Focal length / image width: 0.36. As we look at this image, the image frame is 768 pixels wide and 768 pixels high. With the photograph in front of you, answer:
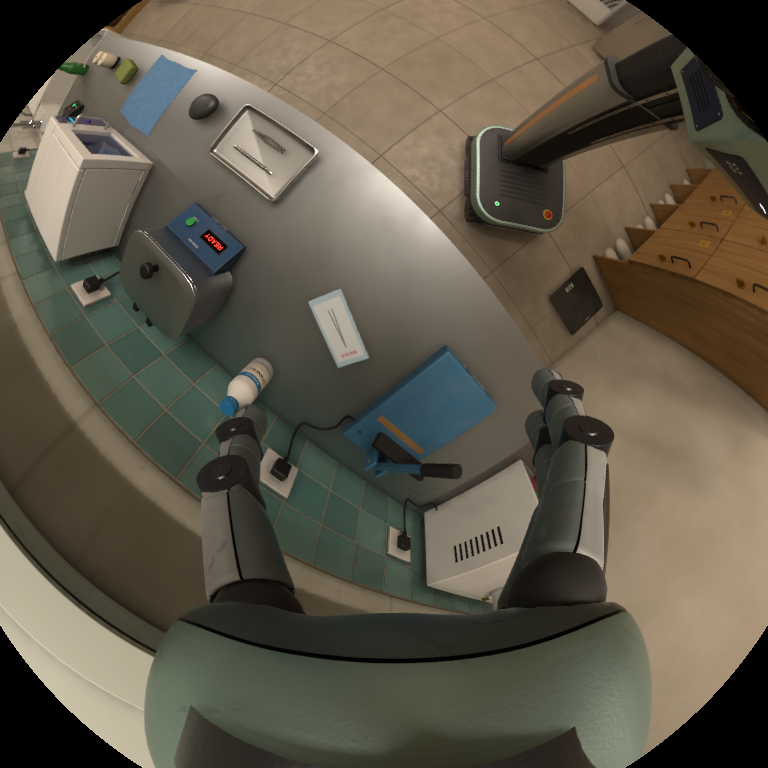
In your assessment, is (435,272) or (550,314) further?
(550,314)

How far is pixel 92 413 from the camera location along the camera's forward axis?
0.903 feet

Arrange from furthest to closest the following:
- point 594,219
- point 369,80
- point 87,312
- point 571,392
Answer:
point 594,219 > point 369,80 > point 87,312 > point 571,392

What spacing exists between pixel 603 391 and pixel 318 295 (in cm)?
133.9

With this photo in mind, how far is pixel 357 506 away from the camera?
2.120 ft

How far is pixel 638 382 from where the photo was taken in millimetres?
886

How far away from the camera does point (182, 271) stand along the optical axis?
0.339 m

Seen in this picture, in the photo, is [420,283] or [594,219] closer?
[420,283]

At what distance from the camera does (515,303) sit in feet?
4.264

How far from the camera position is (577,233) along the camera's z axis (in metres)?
1.059

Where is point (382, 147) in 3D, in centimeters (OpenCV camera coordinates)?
(-0.7, -112.1, 95.6)

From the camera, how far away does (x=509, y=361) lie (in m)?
0.533

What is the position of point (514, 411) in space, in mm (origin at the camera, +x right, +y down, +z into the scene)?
(308, 65, 593)

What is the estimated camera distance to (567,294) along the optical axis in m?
1.215

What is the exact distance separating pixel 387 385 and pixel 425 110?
4.446 feet

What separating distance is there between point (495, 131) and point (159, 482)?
148.6 centimetres

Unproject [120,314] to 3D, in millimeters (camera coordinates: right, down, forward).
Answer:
(-589, -155, 394)

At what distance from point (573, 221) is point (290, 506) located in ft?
5.669

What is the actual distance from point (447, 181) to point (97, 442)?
1.514 metres

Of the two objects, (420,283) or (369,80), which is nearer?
(420,283)

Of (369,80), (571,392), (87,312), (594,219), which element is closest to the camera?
(571,392)

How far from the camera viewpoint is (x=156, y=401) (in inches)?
15.57

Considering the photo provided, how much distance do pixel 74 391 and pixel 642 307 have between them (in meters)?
2.044
